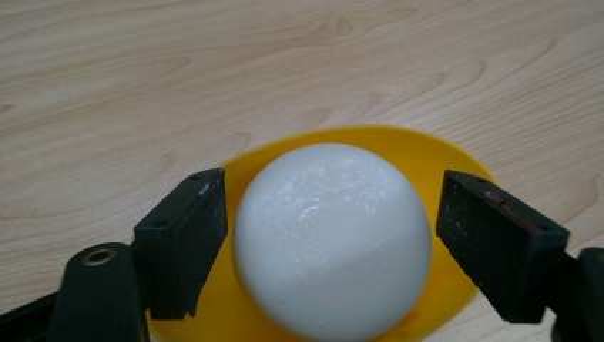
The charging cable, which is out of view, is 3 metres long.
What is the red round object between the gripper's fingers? It's white, not red.
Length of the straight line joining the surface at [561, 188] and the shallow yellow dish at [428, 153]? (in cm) 13.2 cm
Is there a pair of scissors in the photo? No, there isn't.
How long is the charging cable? The charging cable is 3 metres long.
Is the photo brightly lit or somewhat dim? Somewhat dim
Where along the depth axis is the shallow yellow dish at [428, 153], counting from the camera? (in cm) 10.5 cm
